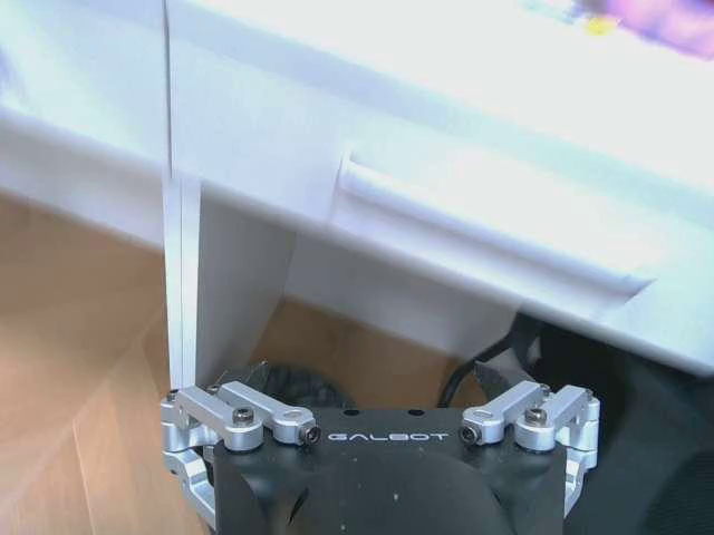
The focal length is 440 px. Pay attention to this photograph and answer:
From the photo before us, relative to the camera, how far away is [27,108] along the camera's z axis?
345 mm

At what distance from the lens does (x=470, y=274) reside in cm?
37.5

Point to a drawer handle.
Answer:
(480,224)

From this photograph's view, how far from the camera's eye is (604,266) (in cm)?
33.5
